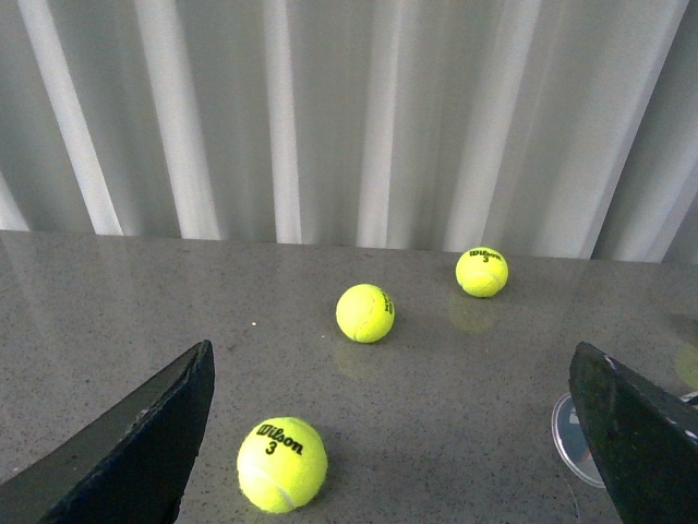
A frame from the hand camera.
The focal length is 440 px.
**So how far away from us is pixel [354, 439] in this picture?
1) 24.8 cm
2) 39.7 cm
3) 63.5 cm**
2

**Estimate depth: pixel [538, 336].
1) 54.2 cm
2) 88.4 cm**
1

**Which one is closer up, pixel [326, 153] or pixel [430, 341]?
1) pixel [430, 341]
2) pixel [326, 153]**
1

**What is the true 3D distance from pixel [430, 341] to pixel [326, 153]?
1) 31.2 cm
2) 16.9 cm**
1

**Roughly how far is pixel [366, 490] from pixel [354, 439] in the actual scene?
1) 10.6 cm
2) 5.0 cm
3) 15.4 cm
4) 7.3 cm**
2

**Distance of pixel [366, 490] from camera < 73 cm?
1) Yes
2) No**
1

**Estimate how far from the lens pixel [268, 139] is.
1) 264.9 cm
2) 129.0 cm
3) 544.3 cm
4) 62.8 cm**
4

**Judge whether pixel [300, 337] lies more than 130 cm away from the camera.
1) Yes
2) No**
2

